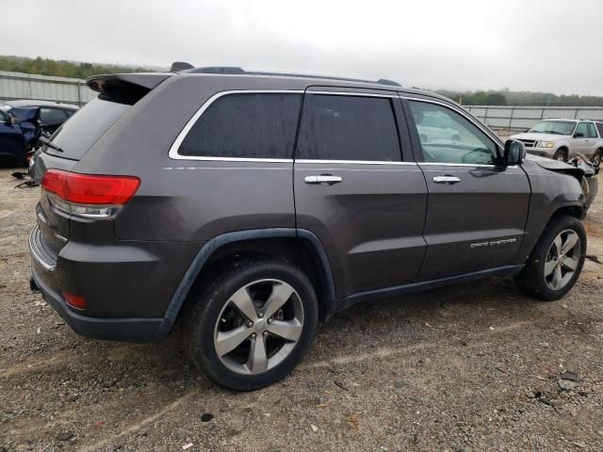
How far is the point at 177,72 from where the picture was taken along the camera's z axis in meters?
2.64

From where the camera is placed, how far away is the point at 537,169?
3926 mm

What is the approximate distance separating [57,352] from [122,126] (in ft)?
5.54

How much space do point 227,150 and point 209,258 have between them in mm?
593

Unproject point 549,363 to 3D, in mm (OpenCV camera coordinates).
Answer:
(1699, 944, 3205)

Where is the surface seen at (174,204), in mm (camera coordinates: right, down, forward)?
(-626, -105, 2314)

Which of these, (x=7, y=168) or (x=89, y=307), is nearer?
(x=89, y=307)

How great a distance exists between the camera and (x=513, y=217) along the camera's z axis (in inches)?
147

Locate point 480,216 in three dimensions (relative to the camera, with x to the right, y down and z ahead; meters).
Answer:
(1.35, -0.07, 3.51)

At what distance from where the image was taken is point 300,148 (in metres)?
2.76

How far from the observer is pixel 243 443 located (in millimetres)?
2350

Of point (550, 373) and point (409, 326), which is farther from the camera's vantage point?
point (409, 326)

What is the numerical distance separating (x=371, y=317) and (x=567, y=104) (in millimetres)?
35323

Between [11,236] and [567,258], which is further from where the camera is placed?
[11,236]

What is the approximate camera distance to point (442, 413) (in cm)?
263

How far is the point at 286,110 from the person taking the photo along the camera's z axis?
9.06 ft

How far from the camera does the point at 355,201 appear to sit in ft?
9.38

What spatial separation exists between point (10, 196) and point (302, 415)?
744 centimetres

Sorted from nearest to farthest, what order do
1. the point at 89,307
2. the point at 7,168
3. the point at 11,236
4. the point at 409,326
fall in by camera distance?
the point at 89,307 < the point at 409,326 < the point at 11,236 < the point at 7,168

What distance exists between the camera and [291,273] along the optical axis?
106 inches

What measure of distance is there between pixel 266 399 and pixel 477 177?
217cm

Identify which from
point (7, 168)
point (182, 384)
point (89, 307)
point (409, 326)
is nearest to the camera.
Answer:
point (89, 307)

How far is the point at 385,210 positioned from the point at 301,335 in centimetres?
95
